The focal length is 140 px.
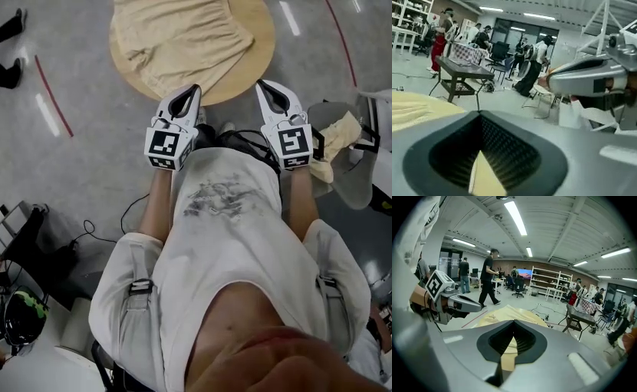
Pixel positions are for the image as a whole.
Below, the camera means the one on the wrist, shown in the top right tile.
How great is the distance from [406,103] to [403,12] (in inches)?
168.39

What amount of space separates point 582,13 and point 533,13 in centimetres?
172.5

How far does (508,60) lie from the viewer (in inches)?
146.25

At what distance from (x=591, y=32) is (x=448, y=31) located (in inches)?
122.48

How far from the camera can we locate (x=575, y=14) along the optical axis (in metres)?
4.05

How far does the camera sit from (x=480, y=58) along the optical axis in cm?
339.0

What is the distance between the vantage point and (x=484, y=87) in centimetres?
303.4

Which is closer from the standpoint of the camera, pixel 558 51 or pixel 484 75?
pixel 484 75

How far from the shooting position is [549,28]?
15.658ft

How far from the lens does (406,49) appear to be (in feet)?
10.88

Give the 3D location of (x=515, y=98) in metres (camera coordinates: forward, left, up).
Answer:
(3.265, -0.032, -0.012)

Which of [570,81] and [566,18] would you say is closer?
[570,81]

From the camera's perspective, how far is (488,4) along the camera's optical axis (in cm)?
450.7

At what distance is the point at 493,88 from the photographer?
301.9cm

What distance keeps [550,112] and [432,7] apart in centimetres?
537.0

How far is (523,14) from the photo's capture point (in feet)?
15.36

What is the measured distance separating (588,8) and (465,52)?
4.03 metres

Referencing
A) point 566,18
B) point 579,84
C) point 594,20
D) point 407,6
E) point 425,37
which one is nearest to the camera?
point 579,84

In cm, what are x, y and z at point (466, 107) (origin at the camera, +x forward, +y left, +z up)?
(205.2, 71.4, -17.2)

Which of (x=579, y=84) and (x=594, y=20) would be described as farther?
(x=594, y=20)

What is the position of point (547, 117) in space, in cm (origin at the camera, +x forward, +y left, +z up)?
(288.4, -64.3, -39.0)

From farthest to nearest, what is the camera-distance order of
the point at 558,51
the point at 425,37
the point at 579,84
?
the point at 558,51 > the point at 425,37 > the point at 579,84

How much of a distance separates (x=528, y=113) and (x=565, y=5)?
12.243 ft
